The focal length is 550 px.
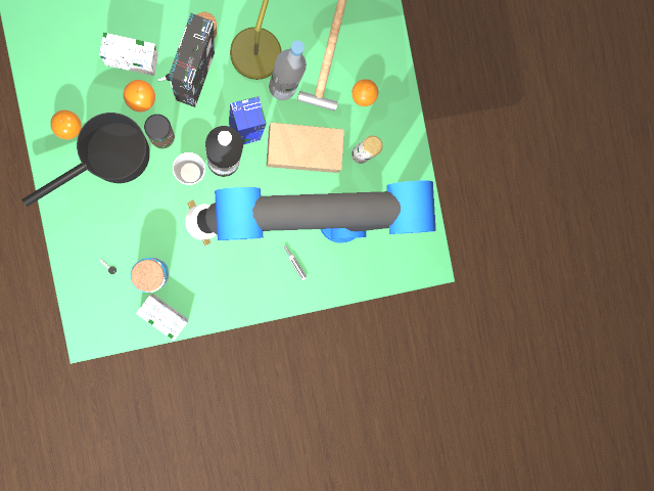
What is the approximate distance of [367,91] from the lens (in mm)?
1510

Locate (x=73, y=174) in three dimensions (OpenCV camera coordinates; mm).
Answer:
(-631, -177, 1327)

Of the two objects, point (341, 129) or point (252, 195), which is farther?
point (341, 129)

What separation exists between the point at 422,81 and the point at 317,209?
150.0cm

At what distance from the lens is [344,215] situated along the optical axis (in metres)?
1.124

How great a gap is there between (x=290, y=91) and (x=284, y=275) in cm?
49.8

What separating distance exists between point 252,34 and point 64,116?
54.5cm

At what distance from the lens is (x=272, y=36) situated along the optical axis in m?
1.511

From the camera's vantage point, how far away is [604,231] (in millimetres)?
2567

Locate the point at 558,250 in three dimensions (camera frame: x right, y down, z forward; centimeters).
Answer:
(102.3, 2.0, 252.2)

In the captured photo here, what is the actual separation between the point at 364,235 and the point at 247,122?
417 millimetres

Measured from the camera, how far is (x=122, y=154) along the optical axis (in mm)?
1442

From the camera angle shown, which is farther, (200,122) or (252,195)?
(200,122)

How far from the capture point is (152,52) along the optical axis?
1.385 m

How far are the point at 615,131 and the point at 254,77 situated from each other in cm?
184.8

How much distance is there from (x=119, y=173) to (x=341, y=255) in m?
0.648

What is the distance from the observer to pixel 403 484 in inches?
93.27

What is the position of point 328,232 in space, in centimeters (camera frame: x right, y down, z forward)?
(0.3, -3.5, 151.8)

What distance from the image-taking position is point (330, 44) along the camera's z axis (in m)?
1.536

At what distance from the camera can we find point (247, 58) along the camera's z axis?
149.7 cm
